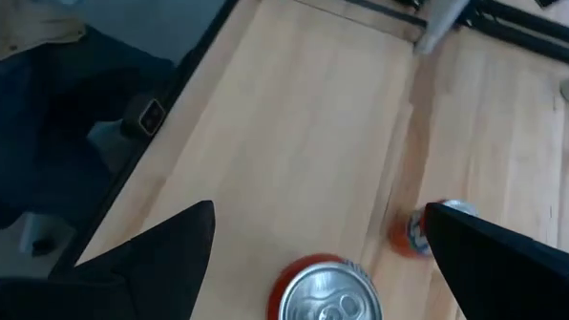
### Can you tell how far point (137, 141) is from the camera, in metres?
The camera is 0.46 m from point (137, 141).

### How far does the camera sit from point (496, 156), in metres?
Around 0.50 m.

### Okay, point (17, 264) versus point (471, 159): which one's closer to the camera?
point (471, 159)

